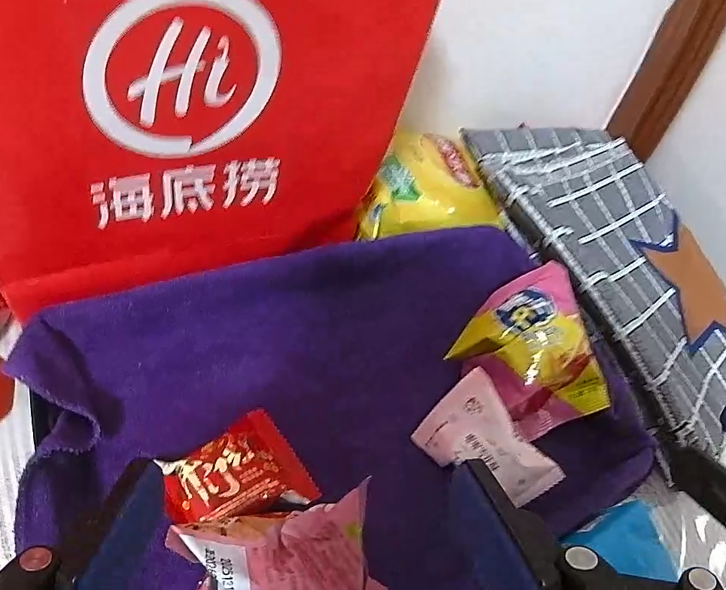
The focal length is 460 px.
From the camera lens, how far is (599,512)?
0.676 feet

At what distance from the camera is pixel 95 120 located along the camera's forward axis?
15.9 cm

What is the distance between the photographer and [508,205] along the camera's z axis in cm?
35.0

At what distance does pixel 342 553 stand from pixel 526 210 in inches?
10.65

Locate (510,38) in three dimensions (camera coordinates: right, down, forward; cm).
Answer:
(14.1, -23.8, 36.5)

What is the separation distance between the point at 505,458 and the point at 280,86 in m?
0.21

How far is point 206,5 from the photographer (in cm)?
14.4

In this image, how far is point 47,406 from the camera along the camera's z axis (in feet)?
0.58

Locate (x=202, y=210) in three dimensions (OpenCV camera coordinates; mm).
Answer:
(-82, -45, 226)

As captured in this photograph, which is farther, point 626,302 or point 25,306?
point 626,302

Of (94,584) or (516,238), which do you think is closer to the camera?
(94,584)

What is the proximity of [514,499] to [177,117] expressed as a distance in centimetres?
24.6

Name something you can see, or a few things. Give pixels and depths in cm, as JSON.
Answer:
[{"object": "small red candy wrapper", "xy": [234, 469], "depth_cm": 19.0}, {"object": "crumpled pink packet", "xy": [279, 567], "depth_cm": 14.2}]

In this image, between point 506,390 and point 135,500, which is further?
point 506,390

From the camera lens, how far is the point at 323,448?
0.23 meters

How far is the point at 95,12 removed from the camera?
12.4 cm

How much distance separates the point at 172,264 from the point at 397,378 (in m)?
0.15

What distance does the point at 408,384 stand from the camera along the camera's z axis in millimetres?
270
